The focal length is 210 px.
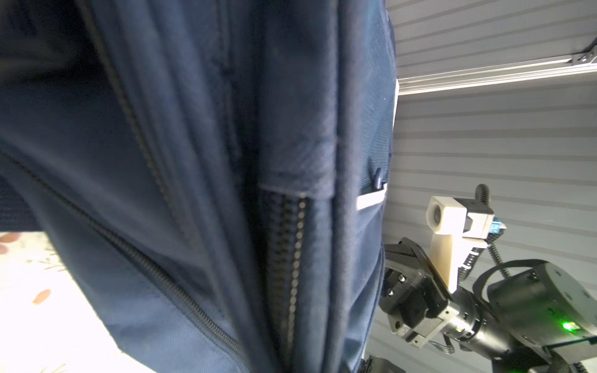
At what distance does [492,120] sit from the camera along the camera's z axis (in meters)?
0.61

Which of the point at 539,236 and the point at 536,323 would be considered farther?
the point at 539,236

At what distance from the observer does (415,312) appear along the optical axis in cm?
21.8

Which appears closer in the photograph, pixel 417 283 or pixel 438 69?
pixel 417 283

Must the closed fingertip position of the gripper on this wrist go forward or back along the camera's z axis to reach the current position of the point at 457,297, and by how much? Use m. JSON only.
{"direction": "forward", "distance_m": 0.133}

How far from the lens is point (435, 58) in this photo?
61.1 cm

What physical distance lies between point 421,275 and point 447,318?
3.8 cm

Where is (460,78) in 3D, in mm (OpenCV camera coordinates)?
(502, -311, 646)

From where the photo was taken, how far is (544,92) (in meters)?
0.56

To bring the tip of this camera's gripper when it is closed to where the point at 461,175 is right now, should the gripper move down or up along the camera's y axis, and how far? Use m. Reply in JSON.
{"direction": "up", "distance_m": 0.082}

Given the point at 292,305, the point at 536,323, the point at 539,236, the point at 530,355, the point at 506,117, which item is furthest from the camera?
the point at 506,117

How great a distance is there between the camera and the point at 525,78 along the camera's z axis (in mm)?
578

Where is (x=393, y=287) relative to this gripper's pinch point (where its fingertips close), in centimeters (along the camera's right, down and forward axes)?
(10.7, 5.5, 14.0)

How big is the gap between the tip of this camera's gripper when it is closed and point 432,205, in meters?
0.20

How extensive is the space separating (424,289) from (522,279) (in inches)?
3.52

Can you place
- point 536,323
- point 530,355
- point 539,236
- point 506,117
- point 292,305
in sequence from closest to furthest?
point 292,305, point 536,323, point 530,355, point 539,236, point 506,117

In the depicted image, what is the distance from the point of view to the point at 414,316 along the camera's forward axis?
217 mm

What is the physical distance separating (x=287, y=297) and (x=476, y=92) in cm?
85.8

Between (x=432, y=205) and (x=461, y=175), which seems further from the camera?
(x=461, y=175)

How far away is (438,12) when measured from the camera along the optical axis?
0.47m

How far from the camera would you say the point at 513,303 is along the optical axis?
8.05 inches

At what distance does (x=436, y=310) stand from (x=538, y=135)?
2.158 ft

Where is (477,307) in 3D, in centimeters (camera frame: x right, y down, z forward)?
(20.0, 12.7, 23.4)

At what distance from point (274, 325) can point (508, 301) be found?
270mm

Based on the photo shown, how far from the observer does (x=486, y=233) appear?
20.4 centimetres

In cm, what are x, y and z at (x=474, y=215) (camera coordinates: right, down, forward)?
(16.9, 2.6, 20.0)

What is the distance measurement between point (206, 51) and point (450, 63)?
31.42 inches
